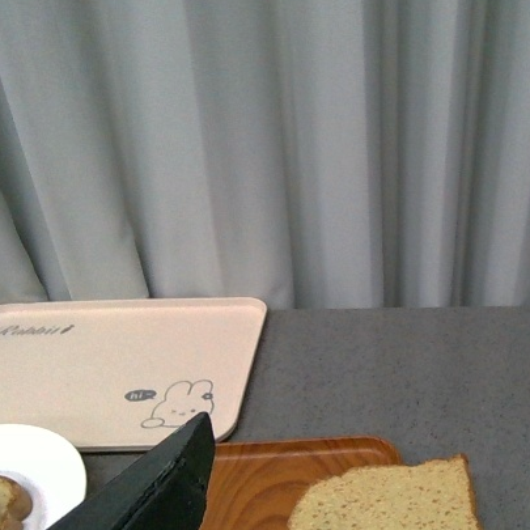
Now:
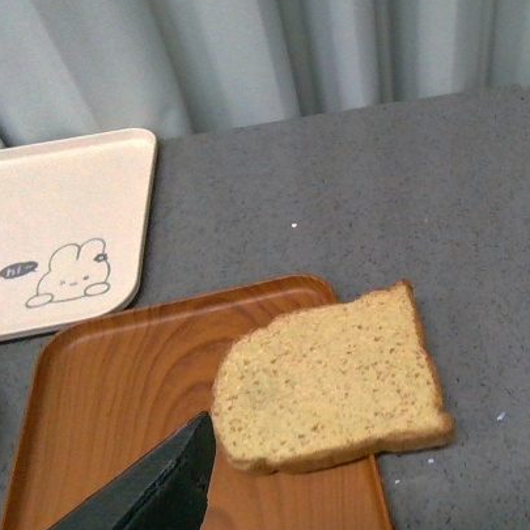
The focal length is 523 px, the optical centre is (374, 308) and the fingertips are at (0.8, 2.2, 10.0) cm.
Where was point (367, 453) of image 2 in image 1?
out of view
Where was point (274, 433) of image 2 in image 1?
out of view
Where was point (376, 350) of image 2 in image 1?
[433, 510]
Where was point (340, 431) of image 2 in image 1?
out of view
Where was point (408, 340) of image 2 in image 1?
[462, 506]
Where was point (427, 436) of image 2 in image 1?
out of view
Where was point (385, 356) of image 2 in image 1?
[440, 517]
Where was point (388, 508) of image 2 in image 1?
out of view
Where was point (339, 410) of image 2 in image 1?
out of view
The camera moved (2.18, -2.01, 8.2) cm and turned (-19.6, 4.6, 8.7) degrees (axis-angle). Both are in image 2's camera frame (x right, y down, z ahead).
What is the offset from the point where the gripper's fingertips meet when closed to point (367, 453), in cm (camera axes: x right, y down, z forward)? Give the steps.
Same point in image 1: out of view, so can't triangulate
Depth: about 30.4 cm
Right of the camera = (x - centre x) * depth / focal length = (367 - 374) * 30.4 / 523 = -0.4 cm
Down from the camera = (y - centre y) * depth / focal length = (453 - 308) * 30.4 / 523 = 8.4 cm
Offset = (right, down, depth) - fingertips = (-0.4, 8.4, 30.4) - (0.8, 2.2, 10.0) = (-1.2, 6.2, 20.4) cm
Between the fingers? no
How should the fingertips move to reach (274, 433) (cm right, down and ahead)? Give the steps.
Same point in image 1: out of view, so can't triangulate
Depth: about 30.9 cm
Right of the camera = (x - centre x) * depth / focal length = (274 - 374) * 30.9 / 523 = -5.9 cm
Down from the camera = (y - centre y) * depth / focal length = (433 - 308) * 30.9 / 523 = 7.4 cm
Offset = (right, down, depth) - fingertips = (-5.9, 7.4, 30.9) - (0.8, 2.2, 10.0) = (-6.7, 5.2, 20.9) cm
Between the fingers? no
